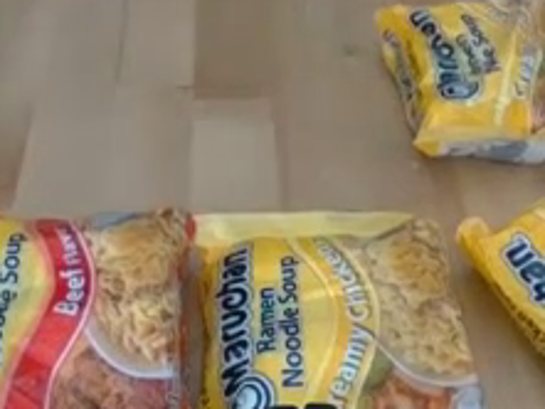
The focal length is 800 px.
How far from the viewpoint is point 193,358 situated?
0.311 metres

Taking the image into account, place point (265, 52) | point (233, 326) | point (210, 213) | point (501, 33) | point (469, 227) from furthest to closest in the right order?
point (265, 52) > point (501, 33) > point (210, 213) > point (469, 227) > point (233, 326)

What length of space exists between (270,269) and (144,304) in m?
0.061

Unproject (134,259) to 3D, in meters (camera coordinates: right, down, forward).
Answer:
(-0.057, 0.023, 0.323)

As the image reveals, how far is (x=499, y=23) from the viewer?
1.506 ft

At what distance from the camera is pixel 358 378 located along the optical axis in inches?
11.62

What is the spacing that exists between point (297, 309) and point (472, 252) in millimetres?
96

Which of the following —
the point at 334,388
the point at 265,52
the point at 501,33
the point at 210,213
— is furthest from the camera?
the point at 265,52

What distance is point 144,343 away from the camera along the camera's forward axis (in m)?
0.295

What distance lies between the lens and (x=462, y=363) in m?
0.299

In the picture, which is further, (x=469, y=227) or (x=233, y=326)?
(x=469, y=227)

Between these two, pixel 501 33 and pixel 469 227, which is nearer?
pixel 469 227

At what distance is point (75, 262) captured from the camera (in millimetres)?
319

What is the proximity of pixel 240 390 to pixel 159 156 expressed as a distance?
0.595ft

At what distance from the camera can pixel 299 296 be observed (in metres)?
0.325

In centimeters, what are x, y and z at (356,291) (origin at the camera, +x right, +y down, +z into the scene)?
(3.3, 3.6, 32.5)

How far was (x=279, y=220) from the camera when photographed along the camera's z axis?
1.238 ft

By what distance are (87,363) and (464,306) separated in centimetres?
17.7

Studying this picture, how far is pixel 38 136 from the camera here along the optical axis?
45.2 cm

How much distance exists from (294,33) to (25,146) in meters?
0.192

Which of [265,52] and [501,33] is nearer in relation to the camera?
[501,33]

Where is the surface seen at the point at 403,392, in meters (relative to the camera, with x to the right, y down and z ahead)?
(0.048, 0.070, 0.291)

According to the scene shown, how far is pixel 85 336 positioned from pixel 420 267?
0.460 ft
